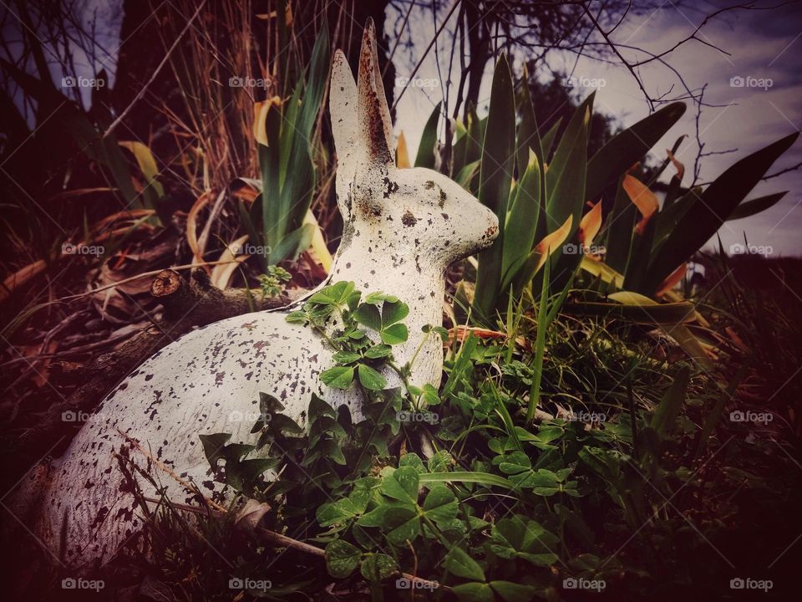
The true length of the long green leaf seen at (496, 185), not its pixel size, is 186 mm.
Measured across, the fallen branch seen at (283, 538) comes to 5 mm.
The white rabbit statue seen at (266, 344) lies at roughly 236 mm from the camera.
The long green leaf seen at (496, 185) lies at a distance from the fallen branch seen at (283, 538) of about 257 mm.
